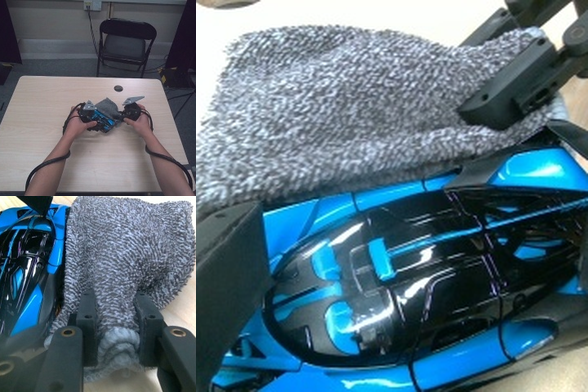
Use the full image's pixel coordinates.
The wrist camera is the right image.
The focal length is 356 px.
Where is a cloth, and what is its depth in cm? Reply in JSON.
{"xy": [353, 105], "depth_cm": 12.2}
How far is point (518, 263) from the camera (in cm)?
9.4
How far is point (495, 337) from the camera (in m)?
0.088
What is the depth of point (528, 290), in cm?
9.2
